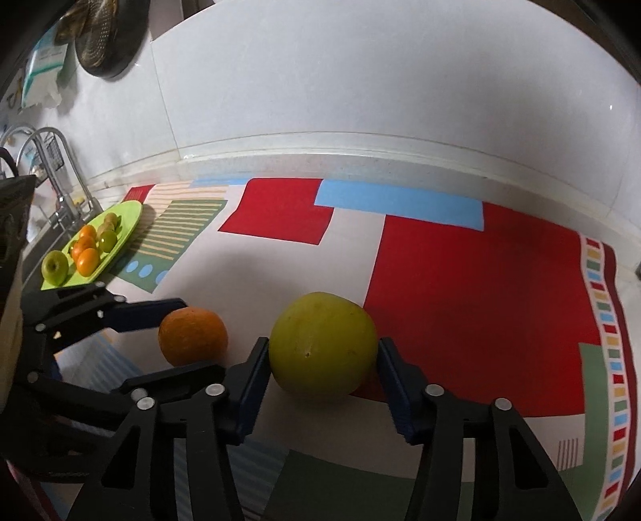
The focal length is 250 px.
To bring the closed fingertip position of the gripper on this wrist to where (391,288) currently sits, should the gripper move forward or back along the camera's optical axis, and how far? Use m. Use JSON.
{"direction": "forward", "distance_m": 0.029}

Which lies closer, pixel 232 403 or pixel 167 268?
pixel 232 403

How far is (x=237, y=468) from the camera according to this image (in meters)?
0.090

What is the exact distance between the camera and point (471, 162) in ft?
0.605

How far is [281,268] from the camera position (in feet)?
0.594

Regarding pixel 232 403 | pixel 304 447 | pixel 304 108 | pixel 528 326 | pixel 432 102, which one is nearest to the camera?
pixel 232 403

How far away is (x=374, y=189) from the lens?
0.221 metres

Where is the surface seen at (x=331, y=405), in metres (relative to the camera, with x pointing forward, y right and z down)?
(0.113, 0.004, 0.066)

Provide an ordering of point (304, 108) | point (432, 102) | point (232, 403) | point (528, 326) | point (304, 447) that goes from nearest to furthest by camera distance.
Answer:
point (232, 403)
point (304, 447)
point (528, 326)
point (432, 102)
point (304, 108)

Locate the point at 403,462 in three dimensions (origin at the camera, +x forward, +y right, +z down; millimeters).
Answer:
(88, 38, 88)

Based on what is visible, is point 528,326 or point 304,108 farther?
point 304,108

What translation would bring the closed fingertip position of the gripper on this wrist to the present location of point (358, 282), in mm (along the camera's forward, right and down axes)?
(36, 22, -32)

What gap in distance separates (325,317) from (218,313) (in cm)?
9.6

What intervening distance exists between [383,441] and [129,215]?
373mm

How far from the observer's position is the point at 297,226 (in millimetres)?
209

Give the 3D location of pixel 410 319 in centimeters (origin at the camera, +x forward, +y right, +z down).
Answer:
(14.1, 5.2, 2.6)

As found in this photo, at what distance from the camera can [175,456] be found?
9.0 centimetres

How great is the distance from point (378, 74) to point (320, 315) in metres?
0.208

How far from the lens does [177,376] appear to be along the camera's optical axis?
0.090 metres

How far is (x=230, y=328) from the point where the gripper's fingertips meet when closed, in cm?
6.5

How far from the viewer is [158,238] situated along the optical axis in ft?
0.748

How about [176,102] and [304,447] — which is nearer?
[304,447]

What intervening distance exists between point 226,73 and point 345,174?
0.595ft

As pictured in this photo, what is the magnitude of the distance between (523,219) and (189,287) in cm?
30.2

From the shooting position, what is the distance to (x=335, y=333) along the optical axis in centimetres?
9.2

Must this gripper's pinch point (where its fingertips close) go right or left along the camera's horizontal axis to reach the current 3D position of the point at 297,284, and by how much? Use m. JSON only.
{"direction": "left", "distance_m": 0.020}

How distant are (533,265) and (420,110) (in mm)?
165
